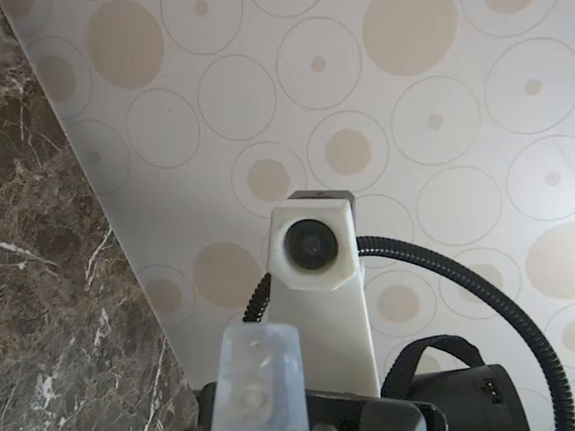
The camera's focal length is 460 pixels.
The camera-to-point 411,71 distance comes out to 56.3 cm.
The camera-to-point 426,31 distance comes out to 54.4 cm.
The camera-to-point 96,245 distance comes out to 55.8 cm.
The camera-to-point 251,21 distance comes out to 55.4 cm.
